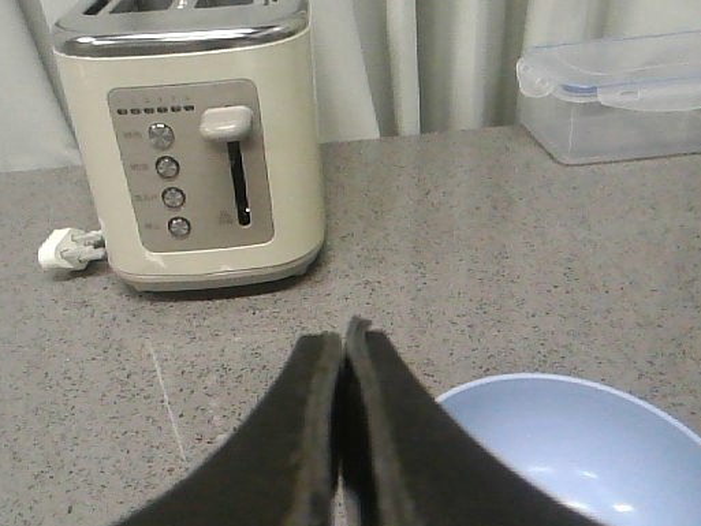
Taking depth into account, what's the distance between the surface at (x=457, y=202) and the surface at (x=685, y=79) in m? -> approximately 0.213 meters
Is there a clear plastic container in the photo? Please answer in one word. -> Yes
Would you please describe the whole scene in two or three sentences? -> A cream toaster with a silver top and control panel stands on a speckled grey-brown surface, with a white plug beside it. A light blue bowl is at the lower right, and a clear plastic container sits at the upper right. Pale curtain-like fabric hangs behind them, and dark gripper fingers reach in from the bottom.
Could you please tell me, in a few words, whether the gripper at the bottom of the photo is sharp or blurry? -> Blurry and out of focus.
